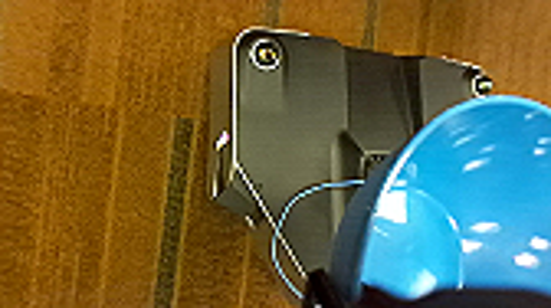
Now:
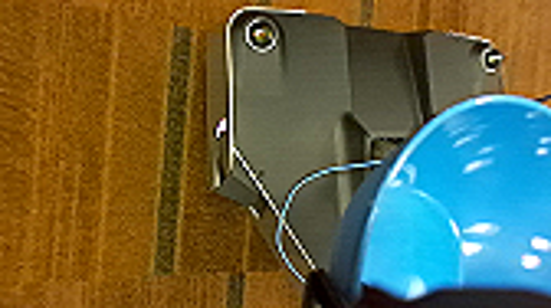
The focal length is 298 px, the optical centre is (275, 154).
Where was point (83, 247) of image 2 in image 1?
out of view
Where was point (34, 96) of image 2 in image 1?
[38, 191]
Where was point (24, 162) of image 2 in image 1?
[25, 255]
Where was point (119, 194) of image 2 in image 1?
[117, 282]
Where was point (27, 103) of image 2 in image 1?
[31, 198]
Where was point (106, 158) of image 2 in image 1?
[105, 248]
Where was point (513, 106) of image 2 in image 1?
on the gripper
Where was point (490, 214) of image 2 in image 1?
moved
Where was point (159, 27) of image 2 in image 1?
[162, 120]
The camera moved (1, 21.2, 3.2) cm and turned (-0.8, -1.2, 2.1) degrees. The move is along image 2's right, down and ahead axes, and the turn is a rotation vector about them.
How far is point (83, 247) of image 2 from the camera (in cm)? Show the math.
Same point in image 1: out of view, so can't triangulate
Depth: about 66.2 cm
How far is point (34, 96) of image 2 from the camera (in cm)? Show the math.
Same point in image 1: (38, 191)
Lens distortion: small
With the camera's turn undone = (38, 191) rotated by (0.8, 1.2, -2.1) degrees = (50, 195)
Shift in y = 195 - 96 = 99 px
Pixels from centre = 195 - 154 = 41 px
Depth = (focal length * move down - pixels from centre * move ahead) / shift = (298 * 21.2 - 41 * 3.2) / 99 = (6317.6 - 131.2) / 99 = 6186.4 / 99 = 62.5 cm
